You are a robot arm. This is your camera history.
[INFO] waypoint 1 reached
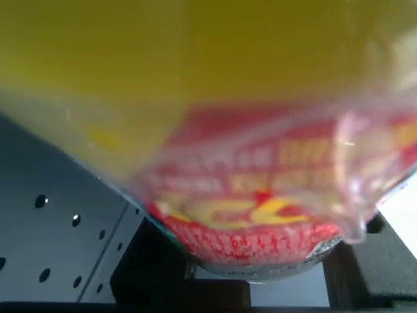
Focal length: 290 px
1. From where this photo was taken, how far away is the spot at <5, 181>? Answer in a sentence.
I'd say 10 cm.
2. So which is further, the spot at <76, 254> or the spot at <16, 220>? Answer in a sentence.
The farther one is the spot at <76, 254>.
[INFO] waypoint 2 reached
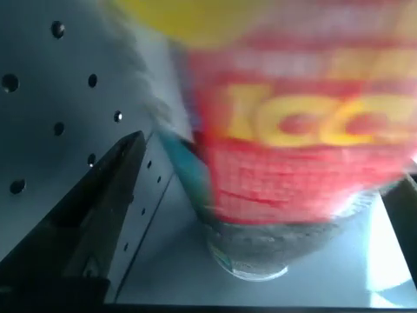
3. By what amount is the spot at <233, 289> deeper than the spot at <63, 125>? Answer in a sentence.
I'd say 6 cm.
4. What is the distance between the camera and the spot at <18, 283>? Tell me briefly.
Looks like 6 cm.
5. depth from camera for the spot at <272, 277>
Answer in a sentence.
It's 17 cm away.
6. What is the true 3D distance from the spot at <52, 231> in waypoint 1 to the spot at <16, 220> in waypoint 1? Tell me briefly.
Somewhere around 2 cm.
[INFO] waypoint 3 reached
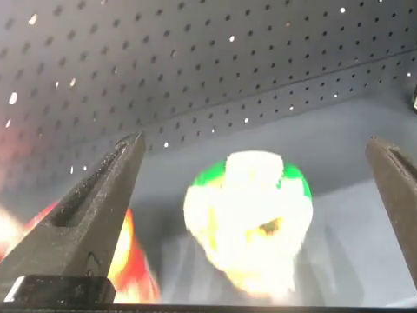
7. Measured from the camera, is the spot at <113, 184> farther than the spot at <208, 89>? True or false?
False.
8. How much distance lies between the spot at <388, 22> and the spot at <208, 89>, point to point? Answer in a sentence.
They're about 26 cm apart.
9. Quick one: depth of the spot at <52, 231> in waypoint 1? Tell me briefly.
13 cm, roughly.
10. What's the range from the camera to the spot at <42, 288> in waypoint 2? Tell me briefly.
6 cm or so.
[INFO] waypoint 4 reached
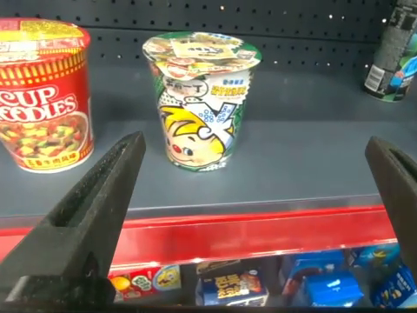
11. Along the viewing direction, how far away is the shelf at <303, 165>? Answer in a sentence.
It's about 28 cm away.
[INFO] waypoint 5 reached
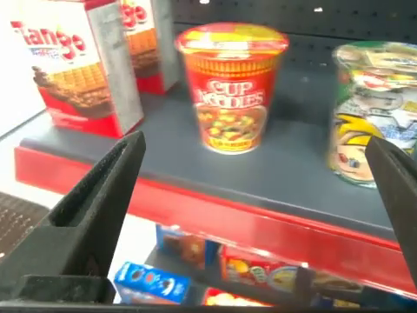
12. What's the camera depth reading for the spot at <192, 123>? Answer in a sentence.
It's roughly 33 cm from the lens.
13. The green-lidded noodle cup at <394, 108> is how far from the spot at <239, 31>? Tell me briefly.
Somewhere around 15 cm.
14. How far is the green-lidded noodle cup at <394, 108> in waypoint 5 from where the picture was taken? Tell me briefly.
18 cm from the camera.
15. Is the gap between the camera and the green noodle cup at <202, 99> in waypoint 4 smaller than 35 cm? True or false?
True.
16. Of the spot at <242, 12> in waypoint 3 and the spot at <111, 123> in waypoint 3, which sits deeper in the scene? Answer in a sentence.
The spot at <111, 123> in waypoint 3 is further.
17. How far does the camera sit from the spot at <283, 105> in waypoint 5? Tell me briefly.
About 36 cm.
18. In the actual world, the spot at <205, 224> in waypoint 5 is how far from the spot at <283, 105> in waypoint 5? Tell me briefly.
Estimated: 19 cm.
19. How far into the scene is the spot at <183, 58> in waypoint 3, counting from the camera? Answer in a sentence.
It's roughly 36 cm from the lens.
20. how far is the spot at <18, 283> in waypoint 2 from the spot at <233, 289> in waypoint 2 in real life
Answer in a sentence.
They're about 14 cm apart.
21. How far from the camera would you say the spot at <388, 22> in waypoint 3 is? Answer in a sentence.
It's roughly 37 cm from the lens.
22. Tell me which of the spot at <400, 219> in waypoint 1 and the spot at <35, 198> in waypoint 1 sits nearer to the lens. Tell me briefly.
Closer: the spot at <35, 198> in waypoint 1
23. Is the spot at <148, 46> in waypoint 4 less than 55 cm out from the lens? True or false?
True.
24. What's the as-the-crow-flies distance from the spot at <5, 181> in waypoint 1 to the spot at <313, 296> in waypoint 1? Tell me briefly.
Looks like 18 cm.
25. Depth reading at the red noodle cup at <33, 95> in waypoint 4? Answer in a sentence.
That's 20 cm.
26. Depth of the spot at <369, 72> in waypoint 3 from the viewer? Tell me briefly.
Approximately 41 cm.
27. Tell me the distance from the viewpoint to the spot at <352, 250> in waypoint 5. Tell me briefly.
Maybe 21 cm.
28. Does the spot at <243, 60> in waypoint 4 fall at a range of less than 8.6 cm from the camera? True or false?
False.
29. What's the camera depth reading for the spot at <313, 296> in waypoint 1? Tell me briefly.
Somewhere near 18 cm.
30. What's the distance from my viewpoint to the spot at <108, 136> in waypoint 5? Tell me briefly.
Roughly 31 cm from the viewpoint.
